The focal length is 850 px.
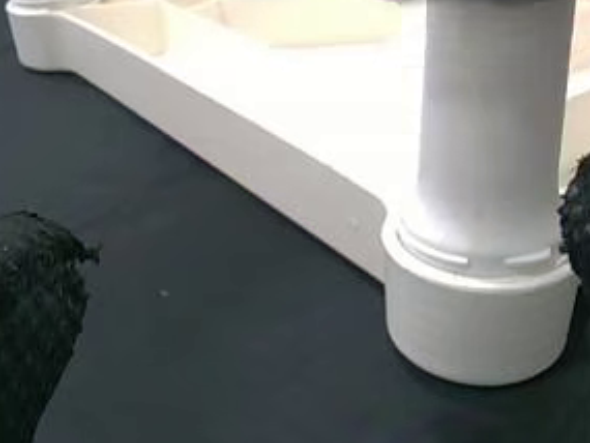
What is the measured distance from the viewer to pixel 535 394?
0.208 meters

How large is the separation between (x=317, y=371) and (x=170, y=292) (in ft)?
0.187

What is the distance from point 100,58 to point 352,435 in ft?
0.801

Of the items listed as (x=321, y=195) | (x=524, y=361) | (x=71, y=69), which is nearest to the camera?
(x=524, y=361)

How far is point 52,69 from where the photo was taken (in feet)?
1.388

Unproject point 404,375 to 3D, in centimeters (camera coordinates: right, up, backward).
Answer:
(2.8, -3.9, -21.8)

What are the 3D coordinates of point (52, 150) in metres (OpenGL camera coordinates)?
(-0.099, 0.030, -0.343)

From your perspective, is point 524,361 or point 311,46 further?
point 311,46

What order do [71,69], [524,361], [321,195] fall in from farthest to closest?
[71,69], [321,195], [524,361]

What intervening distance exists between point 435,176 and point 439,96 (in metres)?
0.020

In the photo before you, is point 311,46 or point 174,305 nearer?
point 174,305

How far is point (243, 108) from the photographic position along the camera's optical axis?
0.292 metres

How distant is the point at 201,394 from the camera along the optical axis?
8.51 inches

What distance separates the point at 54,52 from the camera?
418mm

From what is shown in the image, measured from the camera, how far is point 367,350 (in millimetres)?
228

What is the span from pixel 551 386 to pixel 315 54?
244mm

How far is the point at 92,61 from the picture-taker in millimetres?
393

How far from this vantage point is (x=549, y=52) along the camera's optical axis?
0.179 m

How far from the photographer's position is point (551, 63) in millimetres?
181

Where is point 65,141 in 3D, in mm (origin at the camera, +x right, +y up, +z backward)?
(-96, 34, -351)

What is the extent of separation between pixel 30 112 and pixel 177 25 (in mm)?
83

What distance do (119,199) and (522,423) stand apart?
167 millimetres
